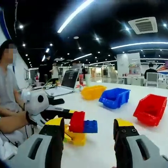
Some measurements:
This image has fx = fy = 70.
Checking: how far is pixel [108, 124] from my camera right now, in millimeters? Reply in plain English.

The estimated depth of pixel [108, 124] from the camera is 231 mm.

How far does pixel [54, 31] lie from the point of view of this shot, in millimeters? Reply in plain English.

Pixel [54, 31] sits 2265 mm from the camera.

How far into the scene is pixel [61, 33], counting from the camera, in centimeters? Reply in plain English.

The distance from the camera to pixel [61, 33] is 244.2 cm.

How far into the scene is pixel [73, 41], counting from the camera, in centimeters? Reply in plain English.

Seen from the camera, pixel [73, 41] lies at a depth of 330.6 cm.

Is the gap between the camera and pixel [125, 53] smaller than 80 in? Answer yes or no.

No

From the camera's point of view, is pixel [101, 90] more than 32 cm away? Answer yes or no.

Yes

